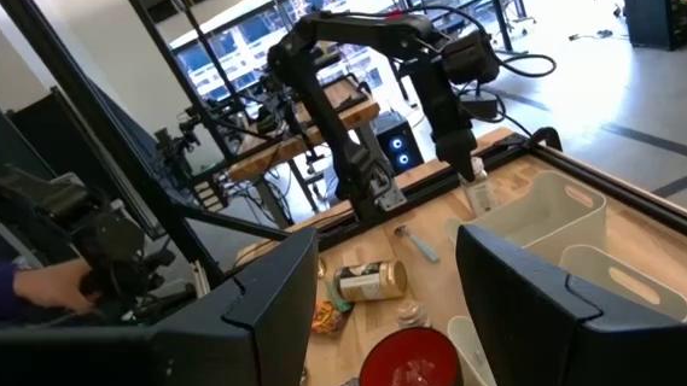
camera depth of the jar at x=478, y=192: 67 cm
spatial distance the jar at x=478, y=192 to the spot at pixel x=574, y=3: 444 cm
depth to the spot at pixel x=574, y=3: 397 cm
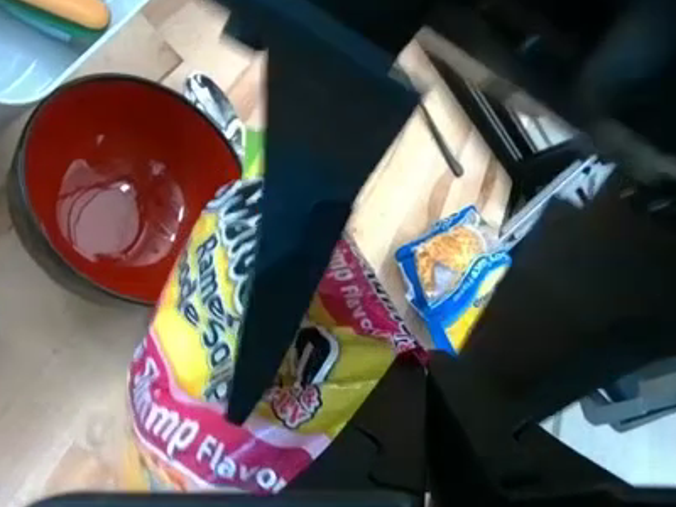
camera depth of the spot at pixel x=497, y=134: 66 cm
spatial distance the red bowl at x=120, y=190 to the spot at pixel x=310, y=120: 24 cm
depth to the red bowl at x=120, y=190: 29 cm
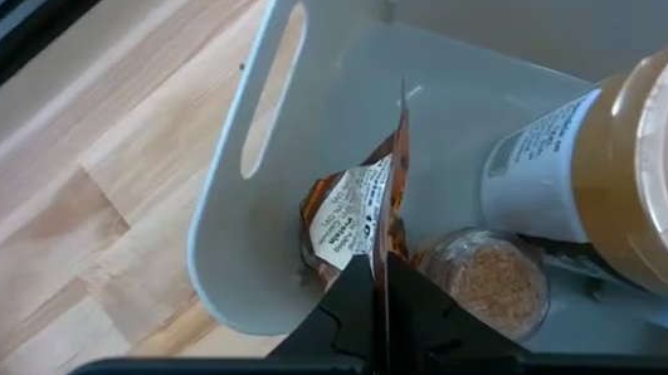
camera depth of the spot at pixel x=635, y=224: 8 cm
spatial distance the spot at pixel x=108, y=249 to the spot at pixel x=468, y=0: 20 cm
depth to the spot at pixel x=22, y=279: 19 cm
